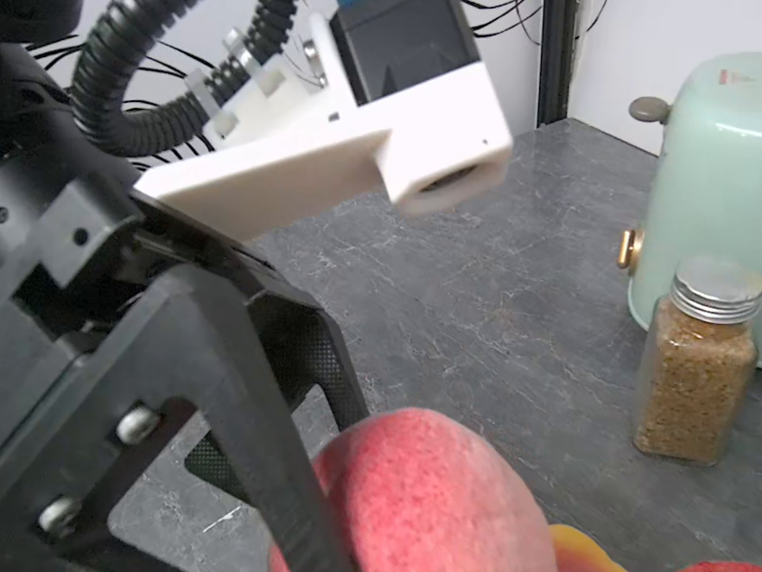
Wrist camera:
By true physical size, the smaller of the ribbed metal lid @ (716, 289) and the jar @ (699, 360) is the ribbed metal lid.
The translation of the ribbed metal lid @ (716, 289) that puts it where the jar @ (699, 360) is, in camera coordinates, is 0 centimetres to the left, 3 centimetres down and 1 centimetre forward.
